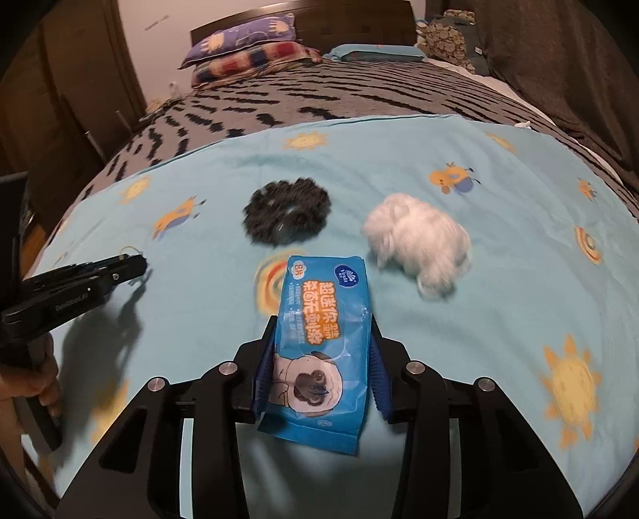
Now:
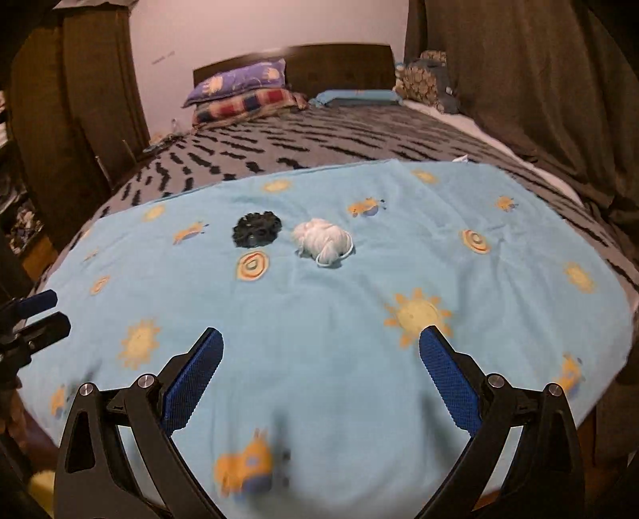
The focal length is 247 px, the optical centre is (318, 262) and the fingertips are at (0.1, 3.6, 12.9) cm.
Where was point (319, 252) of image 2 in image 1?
[426, 268]
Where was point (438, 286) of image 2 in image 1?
[585, 329]
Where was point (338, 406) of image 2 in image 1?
out of view
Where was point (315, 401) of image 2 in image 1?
out of view
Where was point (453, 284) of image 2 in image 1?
[598, 326]
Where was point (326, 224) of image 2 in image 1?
[429, 211]
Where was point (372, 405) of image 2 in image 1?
out of view
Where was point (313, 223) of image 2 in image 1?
[406, 208]
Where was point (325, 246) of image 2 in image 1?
[440, 258]
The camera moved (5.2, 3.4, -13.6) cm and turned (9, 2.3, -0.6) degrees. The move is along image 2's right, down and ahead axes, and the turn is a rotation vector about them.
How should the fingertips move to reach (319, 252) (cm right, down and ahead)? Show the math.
Match in image 1: (426, 268)
Lens distortion: small
Corrected for the turn = (426, 268) rotated by (-9, -2.3, 0.6) degrees = (416, 308)
Disparity in x = 416 - 319 = 97 px
Pixels from centre = 416 - 318 = 98 px
Depth = (focal length * move right - pixels from centre * move ahead) / disparity = (247 * 5.2 - 98 * (-13.6)) / 97 = (1284.4 - (-1332.8)) / 97 = 2617.2 / 97 = 27.0 cm
Right of the camera = (x - centre x) * depth / focal length = (319 - 318) * 27.0 / 247 = 0.1 cm
Down from the camera = (y - centre y) * depth / focal length = (252 - 262) * 27.0 / 247 = -1.1 cm
From the fingertips = (right, down, depth) - fingertips = (0.1, -1.1, 27.0) - (0.1, 3.6, 12.9) = (0.0, -4.7, 14.1) cm
Between the fingers? no
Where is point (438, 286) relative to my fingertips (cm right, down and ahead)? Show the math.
Match in image 1: (585, 329)
Lens distortion: too large to triangulate
Depth: about 21.5 cm
Right of the camera: about 11.4 cm
Down from the camera: about 2.2 cm
From the fingertips = (right, down, depth) - fingertips = (11.4, 2.2, 21.5) - (0.1, 3.6, 12.9) = (11.3, -1.4, 8.6) cm
Between the fingers? no
